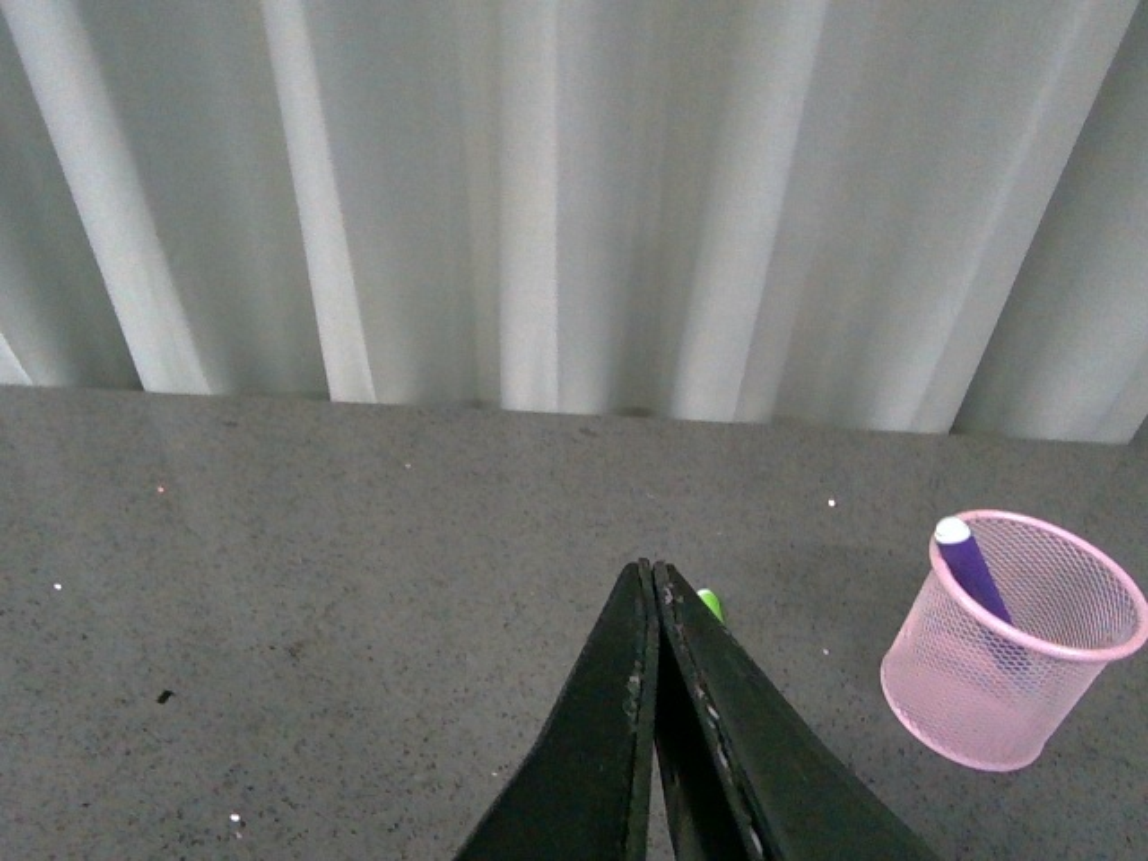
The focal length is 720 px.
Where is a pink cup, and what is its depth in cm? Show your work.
Pixel: (982, 686)
Endpoints: (910, 728), (1084, 542)
Span in the image = sqrt((1084 - 910)**2 + (728 - 542)**2) = 255 px
True span ~ 12.5 cm
Depth = focal length * true span / span in the image = 720 * 12.5 / 255 = 35.3 cm
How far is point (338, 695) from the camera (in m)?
0.366
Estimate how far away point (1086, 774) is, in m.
0.352
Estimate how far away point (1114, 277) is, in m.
0.530
